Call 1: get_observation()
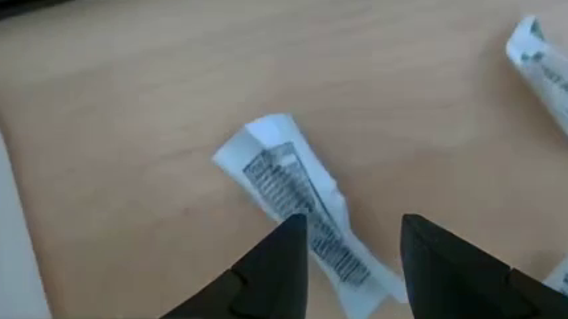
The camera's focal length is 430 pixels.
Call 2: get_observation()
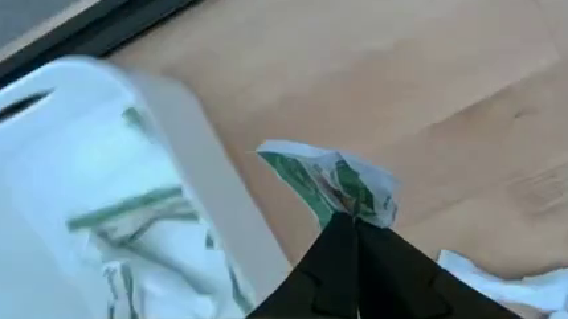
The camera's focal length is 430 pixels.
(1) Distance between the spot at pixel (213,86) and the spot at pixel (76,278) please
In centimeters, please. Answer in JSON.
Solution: {"estimate_cm": 14.3}
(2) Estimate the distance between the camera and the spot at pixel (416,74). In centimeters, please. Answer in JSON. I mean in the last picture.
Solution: {"estimate_cm": 21.4}
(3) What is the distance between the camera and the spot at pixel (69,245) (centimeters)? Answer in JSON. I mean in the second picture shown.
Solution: {"estimate_cm": 25.5}
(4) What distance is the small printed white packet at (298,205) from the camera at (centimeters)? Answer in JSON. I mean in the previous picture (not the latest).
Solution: {"estimate_cm": 11.4}
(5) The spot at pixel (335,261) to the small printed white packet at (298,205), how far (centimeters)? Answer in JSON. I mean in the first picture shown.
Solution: {"estimate_cm": 1.9}
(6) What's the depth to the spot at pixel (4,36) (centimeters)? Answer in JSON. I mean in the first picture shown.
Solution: {"estimate_cm": 12.1}
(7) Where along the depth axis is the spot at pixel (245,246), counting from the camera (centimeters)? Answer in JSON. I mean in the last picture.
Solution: {"estimate_cm": 19.2}
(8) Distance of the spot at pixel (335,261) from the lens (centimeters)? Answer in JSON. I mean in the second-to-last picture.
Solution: {"estimate_cm": 11.6}
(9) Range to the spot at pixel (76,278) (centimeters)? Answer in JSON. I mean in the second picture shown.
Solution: {"estimate_cm": 26.2}
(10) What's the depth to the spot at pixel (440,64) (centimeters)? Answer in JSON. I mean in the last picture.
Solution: {"estimate_cm": 21.1}
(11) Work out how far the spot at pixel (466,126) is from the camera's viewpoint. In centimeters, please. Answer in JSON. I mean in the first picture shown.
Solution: {"estimate_cm": 11.4}
